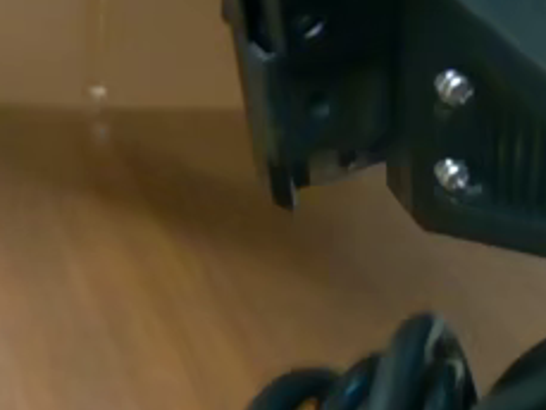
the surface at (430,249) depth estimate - 33.8in
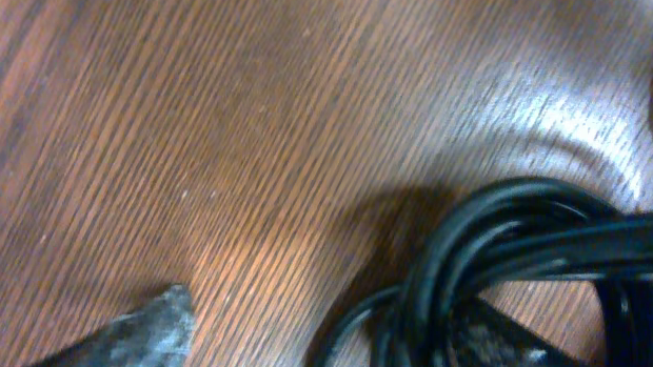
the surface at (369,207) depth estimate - 4.1in
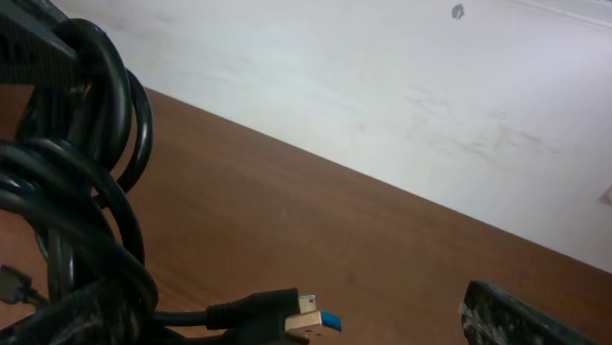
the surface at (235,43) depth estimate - 26.1in
